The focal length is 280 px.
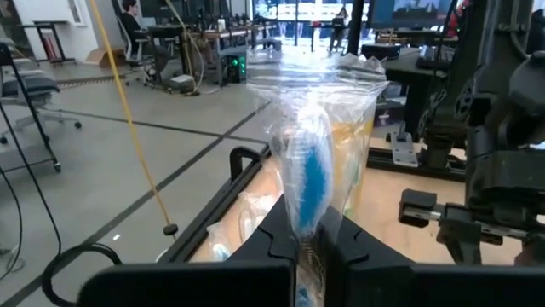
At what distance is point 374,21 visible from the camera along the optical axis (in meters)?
1.012

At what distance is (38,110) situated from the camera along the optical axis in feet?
9.710

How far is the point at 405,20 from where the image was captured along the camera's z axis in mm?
1007

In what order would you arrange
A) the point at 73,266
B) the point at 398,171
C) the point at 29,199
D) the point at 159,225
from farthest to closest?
the point at 29,199
the point at 159,225
the point at 73,266
the point at 398,171

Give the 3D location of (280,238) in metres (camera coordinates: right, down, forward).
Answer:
(0.001, 0.021, 0.070)

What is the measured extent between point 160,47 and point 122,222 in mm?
3253

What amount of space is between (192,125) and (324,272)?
3.184 m

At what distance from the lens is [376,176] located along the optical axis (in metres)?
0.583

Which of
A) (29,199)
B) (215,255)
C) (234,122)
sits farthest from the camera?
(234,122)

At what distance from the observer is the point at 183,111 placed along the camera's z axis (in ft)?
11.602

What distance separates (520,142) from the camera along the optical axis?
0.266m

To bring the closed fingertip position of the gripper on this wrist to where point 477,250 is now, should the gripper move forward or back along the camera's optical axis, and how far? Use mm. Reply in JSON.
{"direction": "forward", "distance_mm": 143}

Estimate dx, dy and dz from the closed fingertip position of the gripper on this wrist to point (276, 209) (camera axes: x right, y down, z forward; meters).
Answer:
(-0.010, -0.002, -0.019)

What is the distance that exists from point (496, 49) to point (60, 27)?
6.294m

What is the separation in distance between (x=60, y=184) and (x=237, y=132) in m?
1.562

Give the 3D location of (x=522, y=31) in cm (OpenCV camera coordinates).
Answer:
(30.1, -15.1, 33.3)

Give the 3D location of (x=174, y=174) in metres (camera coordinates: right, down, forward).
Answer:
(-0.799, 0.143, 2.189)

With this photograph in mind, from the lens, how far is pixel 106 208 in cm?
180.7

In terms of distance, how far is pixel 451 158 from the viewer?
604mm

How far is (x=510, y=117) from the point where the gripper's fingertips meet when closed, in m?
0.267

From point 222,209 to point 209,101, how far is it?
3639mm

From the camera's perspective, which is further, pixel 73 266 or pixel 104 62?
pixel 104 62

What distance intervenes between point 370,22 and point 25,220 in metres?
2.221

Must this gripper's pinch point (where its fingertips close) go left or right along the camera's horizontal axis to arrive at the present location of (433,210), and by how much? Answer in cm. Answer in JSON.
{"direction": "right", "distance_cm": 15.8}

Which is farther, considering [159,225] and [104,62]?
[104,62]

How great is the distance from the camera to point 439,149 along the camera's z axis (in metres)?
0.565

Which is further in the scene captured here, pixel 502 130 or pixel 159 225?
pixel 159 225
